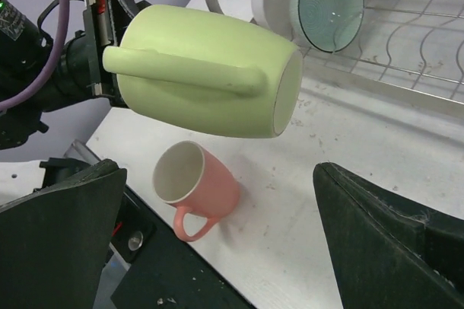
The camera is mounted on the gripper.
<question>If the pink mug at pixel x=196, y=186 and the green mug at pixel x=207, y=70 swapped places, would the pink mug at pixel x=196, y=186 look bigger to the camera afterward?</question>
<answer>Yes.</answer>
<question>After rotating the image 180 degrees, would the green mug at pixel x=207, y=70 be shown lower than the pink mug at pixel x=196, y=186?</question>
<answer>Yes.</answer>
